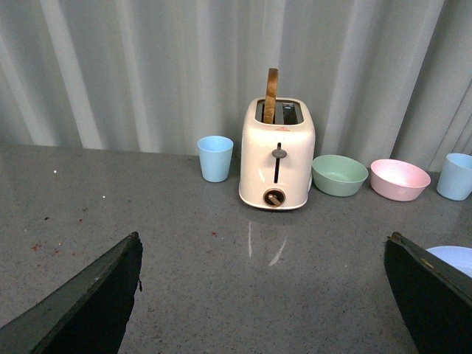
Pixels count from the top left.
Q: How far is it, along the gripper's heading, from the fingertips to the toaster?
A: Approximately 0.361 m
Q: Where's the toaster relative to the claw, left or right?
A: Right
